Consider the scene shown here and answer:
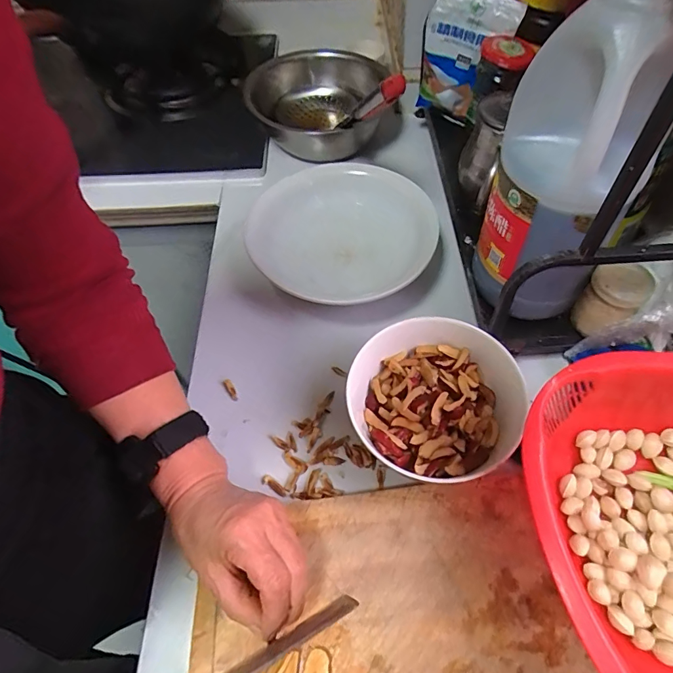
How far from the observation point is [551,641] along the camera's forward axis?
29.1 cm

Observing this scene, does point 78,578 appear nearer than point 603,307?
Yes

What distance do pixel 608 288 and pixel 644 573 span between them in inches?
9.30

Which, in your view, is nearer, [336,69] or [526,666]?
[526,666]

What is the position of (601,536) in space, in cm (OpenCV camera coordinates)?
(20.5, 15.5, 30.5)

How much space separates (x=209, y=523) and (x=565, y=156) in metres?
0.38

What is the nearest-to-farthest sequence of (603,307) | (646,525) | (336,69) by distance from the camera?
(646,525)
(603,307)
(336,69)

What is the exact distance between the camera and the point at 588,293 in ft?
1.31

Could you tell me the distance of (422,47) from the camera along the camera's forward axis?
576 millimetres

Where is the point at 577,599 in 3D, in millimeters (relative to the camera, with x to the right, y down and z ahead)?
(147, 161, 243)

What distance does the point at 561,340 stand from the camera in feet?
1.38

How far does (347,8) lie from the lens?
91.0cm

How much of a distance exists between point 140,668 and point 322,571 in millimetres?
153

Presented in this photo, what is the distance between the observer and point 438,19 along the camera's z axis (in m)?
0.53

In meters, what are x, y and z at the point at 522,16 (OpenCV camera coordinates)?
(0.221, -0.378, 0.484)

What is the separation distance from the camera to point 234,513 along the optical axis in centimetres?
29.8

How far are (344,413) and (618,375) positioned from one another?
9.72 inches

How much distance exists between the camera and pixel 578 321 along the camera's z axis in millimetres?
413

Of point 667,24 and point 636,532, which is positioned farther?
point 636,532

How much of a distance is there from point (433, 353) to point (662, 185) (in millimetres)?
287

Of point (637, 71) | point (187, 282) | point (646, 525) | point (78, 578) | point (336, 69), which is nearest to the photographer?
point (637, 71)

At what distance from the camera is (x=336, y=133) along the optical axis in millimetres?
594

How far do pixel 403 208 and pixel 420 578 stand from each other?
404mm
